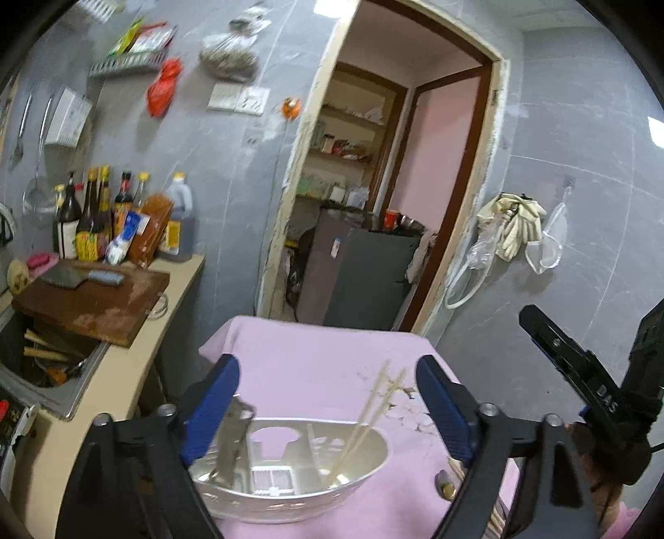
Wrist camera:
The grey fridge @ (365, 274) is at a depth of 134.8 centimeters.
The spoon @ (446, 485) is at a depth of 25.5 centimeters.
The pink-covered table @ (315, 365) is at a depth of 45.7 centimeters.
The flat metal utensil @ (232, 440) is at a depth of 17.4 centimeters.
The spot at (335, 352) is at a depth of 50.7 centimeters.
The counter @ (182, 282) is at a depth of 56.9 centimeters.
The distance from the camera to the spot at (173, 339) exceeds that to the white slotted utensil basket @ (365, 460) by 63.1 centimeters.
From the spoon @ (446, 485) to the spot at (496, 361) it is 74.1 centimeters.
